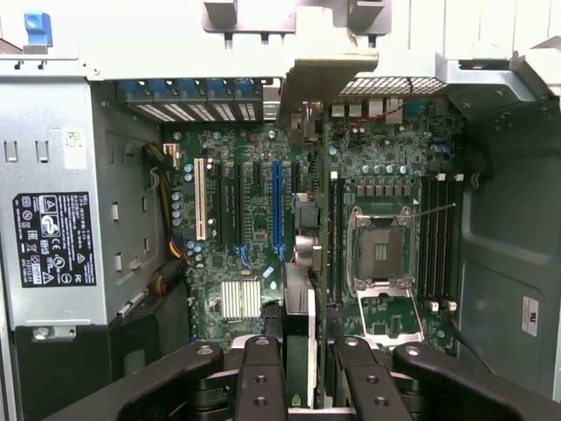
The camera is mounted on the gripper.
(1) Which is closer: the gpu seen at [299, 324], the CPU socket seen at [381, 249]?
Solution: the gpu
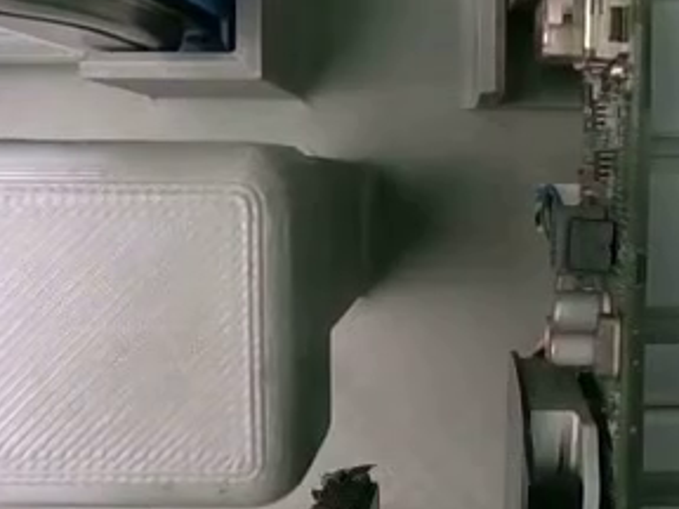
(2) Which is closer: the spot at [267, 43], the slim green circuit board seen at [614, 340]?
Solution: the slim green circuit board seen at [614, 340]
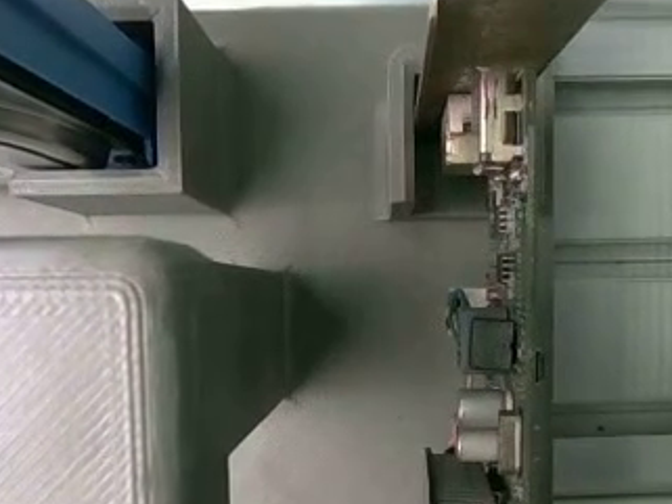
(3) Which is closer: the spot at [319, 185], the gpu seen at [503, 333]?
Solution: the gpu seen at [503, 333]
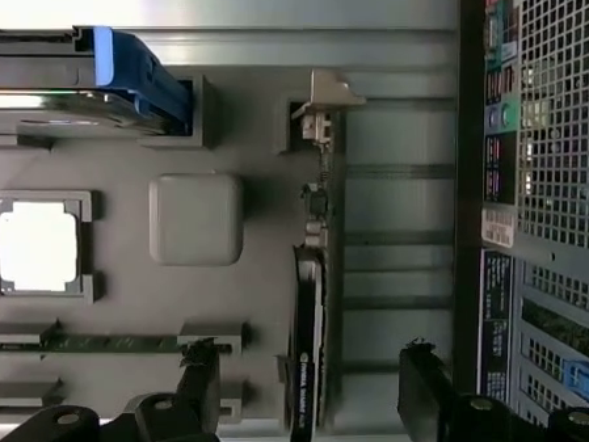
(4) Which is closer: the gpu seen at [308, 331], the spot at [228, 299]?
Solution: the gpu seen at [308, 331]
